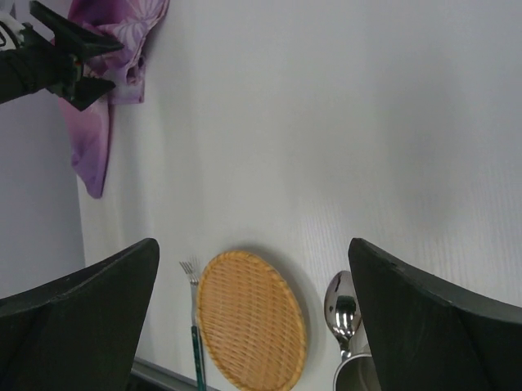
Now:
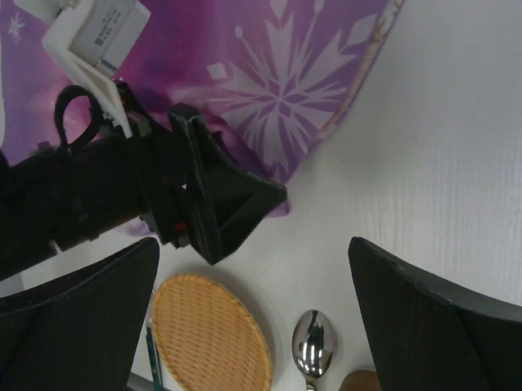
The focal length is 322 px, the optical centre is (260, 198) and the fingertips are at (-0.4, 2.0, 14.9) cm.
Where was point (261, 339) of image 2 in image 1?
[294, 304]
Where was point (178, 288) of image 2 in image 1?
[220, 268]
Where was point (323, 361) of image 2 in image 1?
[355, 323]
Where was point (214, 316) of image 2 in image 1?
[252, 294]
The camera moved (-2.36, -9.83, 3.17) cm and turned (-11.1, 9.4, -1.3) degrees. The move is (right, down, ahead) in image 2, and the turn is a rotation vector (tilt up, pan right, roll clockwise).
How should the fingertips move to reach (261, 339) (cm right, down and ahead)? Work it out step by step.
In image 1: (294, 304)
Lens distortion: small
Corrected for the turn = (294, 304) rotated by (11.1, -9.4, 1.3) degrees = (239, 238)
Parallax in y = 238 − 339 = -101 px
Pixels from centre = 238 − 198 = 40 px
Depth = (focal length × move down − pixels from centre × move ahead) ÷ parallax = (322 × (-9.83) − 40 × 3.17) ÷ (-101) = (-3165.26 − 126.8) ÷ (-101) = -3292.06 ÷ (-101) = 32.6 cm
Right of the camera ≈ 0.1 cm
Down from the camera ≈ 14.5 cm
Offset = (right, down, depth) − fingertips = (0.1, 14.5, 32.6) − (-0.4, 2.0, 14.9) = (0.5, 12.5, 17.7) cm
Between the fingers? no
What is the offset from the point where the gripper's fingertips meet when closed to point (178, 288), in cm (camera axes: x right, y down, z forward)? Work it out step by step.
In image 1: (220, 268)
Lens distortion: small
Corrected for the turn = (220, 268) rotated by (11.1, -9.4, 1.3) degrees = (165, 204)
Parallax in y = 204 − 288 = -84 px
Pixels from centre = 204 − 198 = 6 px
Depth = (focal length × move down − pixels from centre × move ahead) ÷ parallax = (322 × (-9.83) − 6 × 3.17) ÷ (-84) = (-3165.26 − 19.02) ÷ (-84) = -3184.28 ÷ (-84) = 37.9 cm
Right of the camera = (x − centre x) × depth ÷ focal length = (178 − 260) × 37.9 ÷ 322 = -9.7 cm
Down from the camera = (y − centre y) × depth ÷ focal length = (288 − 198) × 37.9 ÷ 322 = 10.6 cm
Offset = (right, down, depth) − fingertips = (-9.7, 10.6, 37.9) − (-0.4, 2.0, 14.9) = (-9.3, 8.6, 23.0) cm
Between the fingers? no
